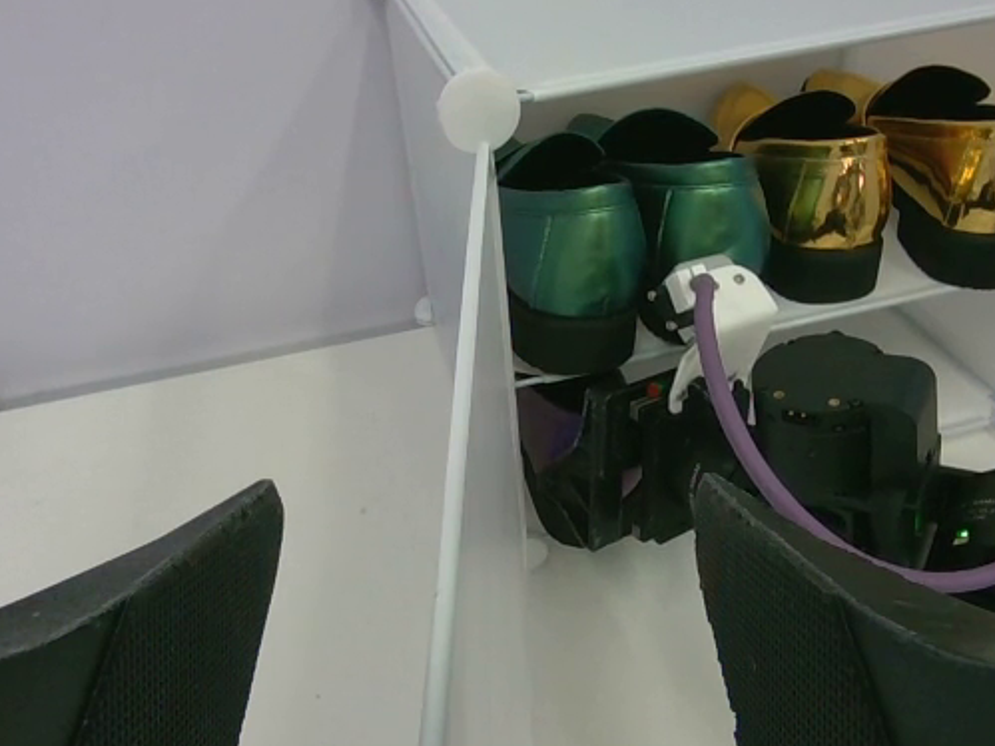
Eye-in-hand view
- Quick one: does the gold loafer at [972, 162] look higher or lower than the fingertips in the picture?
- Higher
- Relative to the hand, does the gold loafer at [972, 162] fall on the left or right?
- Right
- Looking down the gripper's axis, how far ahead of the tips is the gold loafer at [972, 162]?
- 31.8 cm
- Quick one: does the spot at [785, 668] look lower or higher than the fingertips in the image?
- Lower
